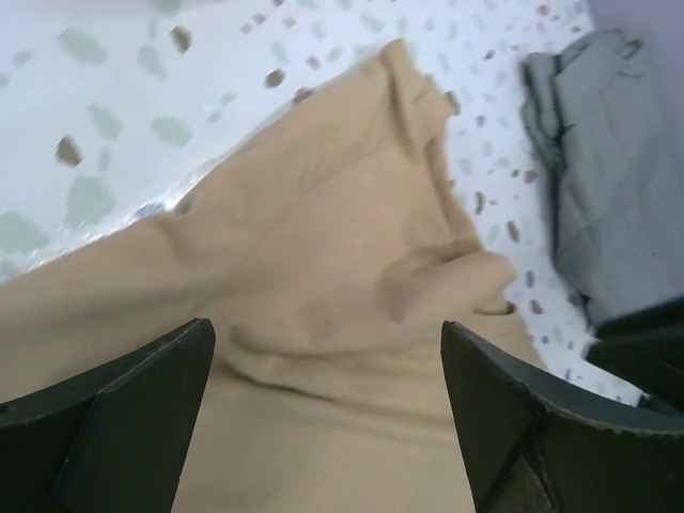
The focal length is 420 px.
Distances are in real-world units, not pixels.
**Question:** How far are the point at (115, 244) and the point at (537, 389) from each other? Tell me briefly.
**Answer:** Roughly 0.170 m.

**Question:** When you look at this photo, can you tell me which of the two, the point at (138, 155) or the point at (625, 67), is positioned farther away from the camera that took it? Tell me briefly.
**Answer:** The point at (625, 67) is the farther one.

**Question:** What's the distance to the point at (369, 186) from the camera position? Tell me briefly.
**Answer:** 0.261 m, roughly.

